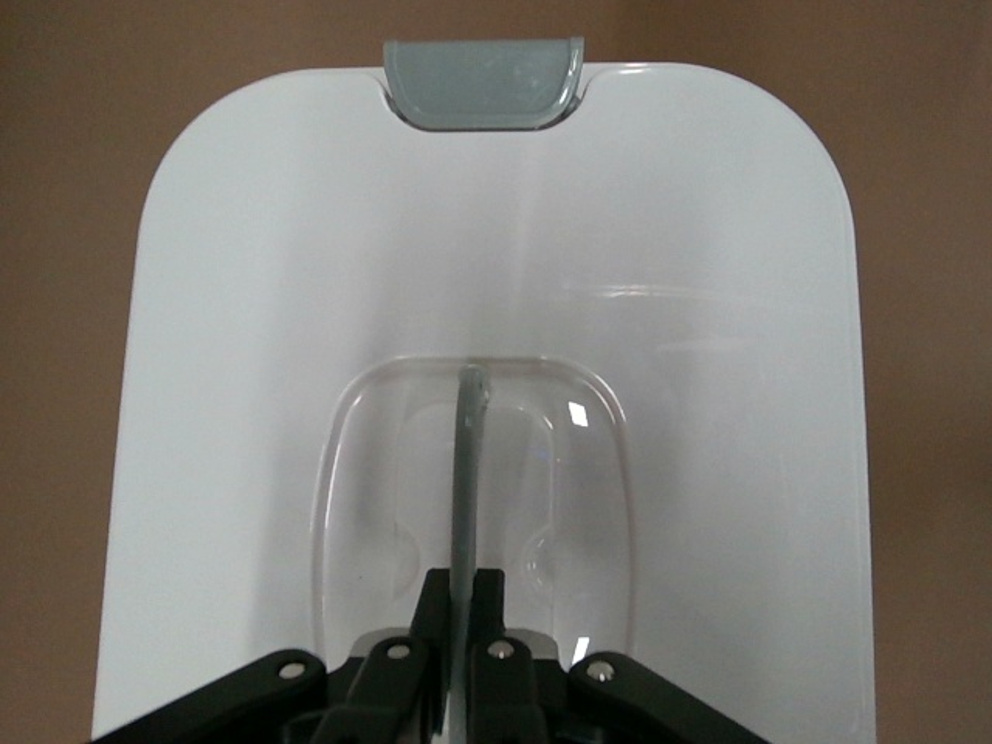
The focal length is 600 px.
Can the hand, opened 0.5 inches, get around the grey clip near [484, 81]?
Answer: No
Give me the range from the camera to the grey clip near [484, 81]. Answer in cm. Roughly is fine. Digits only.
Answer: 18
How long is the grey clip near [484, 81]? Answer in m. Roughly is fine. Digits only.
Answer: 0.06
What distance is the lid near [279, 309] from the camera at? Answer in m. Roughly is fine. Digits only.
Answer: 0.19
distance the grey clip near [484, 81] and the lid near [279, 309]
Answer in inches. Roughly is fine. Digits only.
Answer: 4
